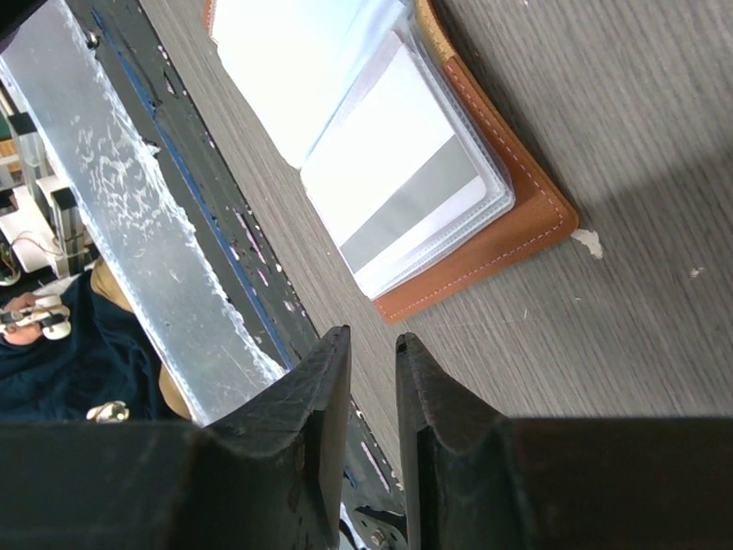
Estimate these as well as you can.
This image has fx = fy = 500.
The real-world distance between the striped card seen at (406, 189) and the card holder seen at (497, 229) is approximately 1.2 inches.
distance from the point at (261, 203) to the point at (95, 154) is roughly 12.6 inches
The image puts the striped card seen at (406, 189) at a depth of 6.2 inches.
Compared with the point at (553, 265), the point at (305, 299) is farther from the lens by 5.6 inches.
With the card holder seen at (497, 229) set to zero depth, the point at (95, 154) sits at 13.9 inches.
